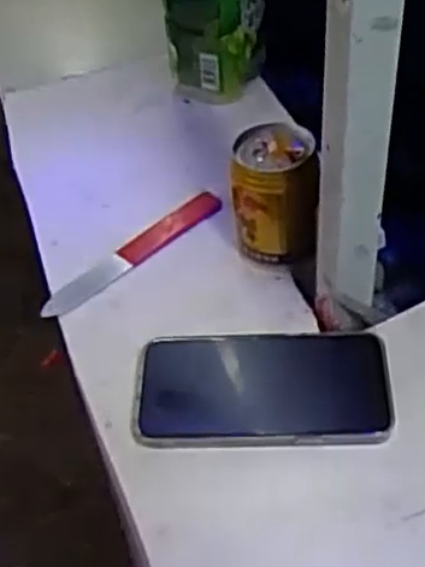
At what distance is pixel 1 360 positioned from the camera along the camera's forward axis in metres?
1.48

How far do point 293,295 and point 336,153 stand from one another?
0.14 m

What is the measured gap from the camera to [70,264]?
0.65 m

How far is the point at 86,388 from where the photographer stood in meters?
0.56

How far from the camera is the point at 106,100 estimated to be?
828 millimetres

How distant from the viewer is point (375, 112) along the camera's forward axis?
0.46 metres

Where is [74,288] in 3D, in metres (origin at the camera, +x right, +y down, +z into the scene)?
(-0.103, 0.003, 0.640)

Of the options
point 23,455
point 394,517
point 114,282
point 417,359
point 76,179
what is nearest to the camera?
point 394,517

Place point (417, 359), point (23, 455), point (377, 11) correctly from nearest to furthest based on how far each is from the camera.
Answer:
point (377, 11) → point (417, 359) → point (23, 455)

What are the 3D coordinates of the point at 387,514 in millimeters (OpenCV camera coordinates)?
(102, 135, 497)

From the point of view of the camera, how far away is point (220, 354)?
577mm

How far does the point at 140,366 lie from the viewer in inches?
22.64

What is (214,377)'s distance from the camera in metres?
0.57

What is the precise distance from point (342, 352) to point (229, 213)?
0.567 ft

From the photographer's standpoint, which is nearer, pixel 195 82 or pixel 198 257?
pixel 198 257

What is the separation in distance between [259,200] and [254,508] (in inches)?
8.26

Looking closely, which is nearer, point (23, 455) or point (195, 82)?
point (195, 82)

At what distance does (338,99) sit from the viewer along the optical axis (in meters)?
0.47

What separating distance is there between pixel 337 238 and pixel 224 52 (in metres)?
0.28

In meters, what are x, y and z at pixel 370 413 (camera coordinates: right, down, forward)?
(0.099, 0.081, 0.530)

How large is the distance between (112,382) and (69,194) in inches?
8.38

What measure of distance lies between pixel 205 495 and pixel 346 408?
103mm

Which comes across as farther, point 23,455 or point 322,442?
point 23,455
